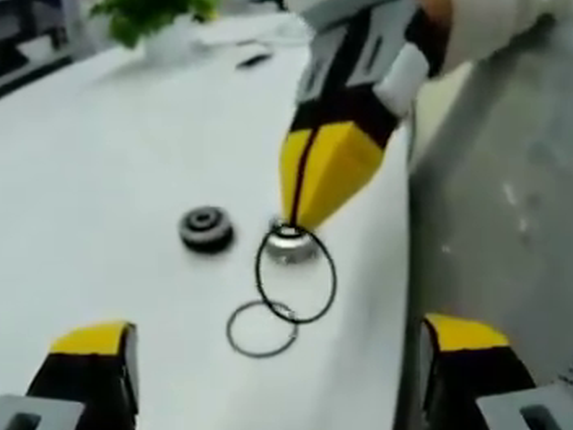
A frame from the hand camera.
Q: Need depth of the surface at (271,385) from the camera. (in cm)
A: Roughly 18.0 centimeters.
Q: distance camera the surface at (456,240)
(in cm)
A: Close to 24.1 centimeters.
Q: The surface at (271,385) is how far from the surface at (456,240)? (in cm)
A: About 16.7 centimeters, straight-line.
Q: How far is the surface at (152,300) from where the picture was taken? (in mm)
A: 230 millimeters, roughly.
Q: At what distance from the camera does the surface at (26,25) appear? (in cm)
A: 185.2 centimeters, roughly.
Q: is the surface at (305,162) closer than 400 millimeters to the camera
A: yes
